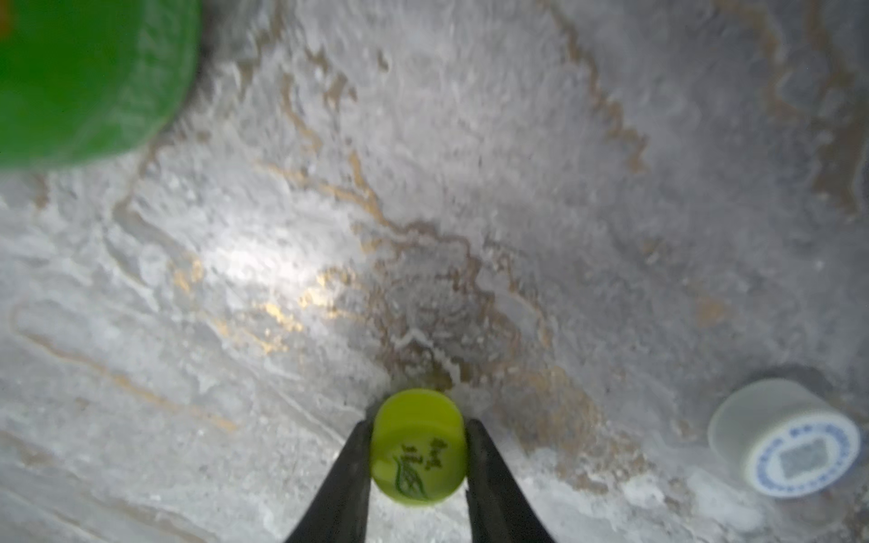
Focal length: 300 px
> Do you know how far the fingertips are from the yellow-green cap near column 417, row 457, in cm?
about 1.5 cm
